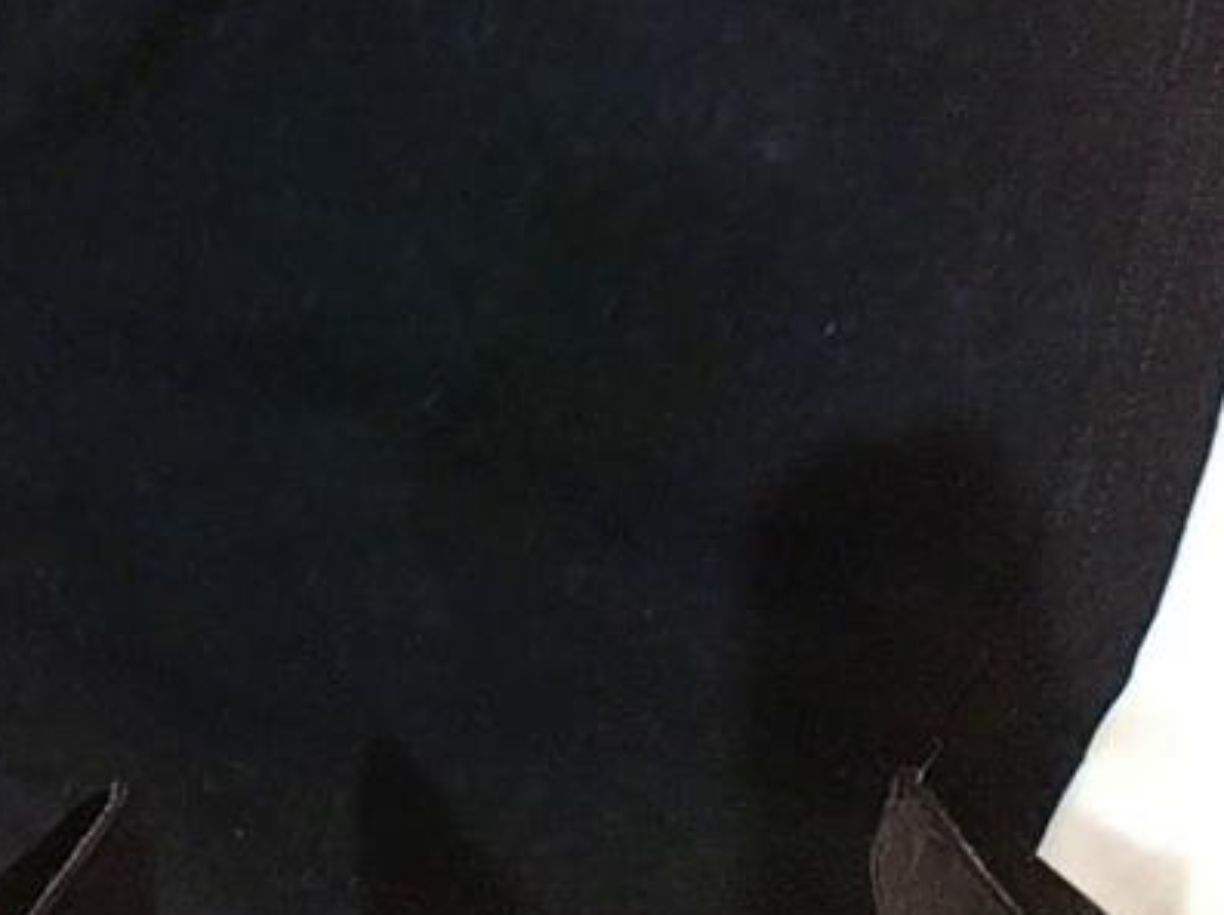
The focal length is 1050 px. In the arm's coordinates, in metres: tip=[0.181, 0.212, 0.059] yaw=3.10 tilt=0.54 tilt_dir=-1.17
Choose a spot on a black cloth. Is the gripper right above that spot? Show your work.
Black cloth: at (399, 220)
Where the gripper would land: (603, 699)
Error right in the picture ≈ -0.028 m
Error up in the picture ≈ 0.069 m
Picture right, in the arm's axes = (cos(yaw), sin(yaw)) = (cos(3.10), sin(3.10)) = (-0.999, 0.042)
Picture up, in the arm's axes = (-sin(yaw), cos(yaw)) = (-0.042, -0.999)
Move = error right · picture right + error up · picture up = -0.028 · (-0.999, 0.042) + 0.069 · (-0.042, -0.999) = (0.025, -0.070) m
New position = tip + move = (0.181, 0.212) + (0.025, -0.070) = (0.206, 0.142) m
Length of the move = √(0.025² + (-0.070)²) = 0.074 m
Lined up (within 0.02 m)? 0.074 ≥ 0.02, so no
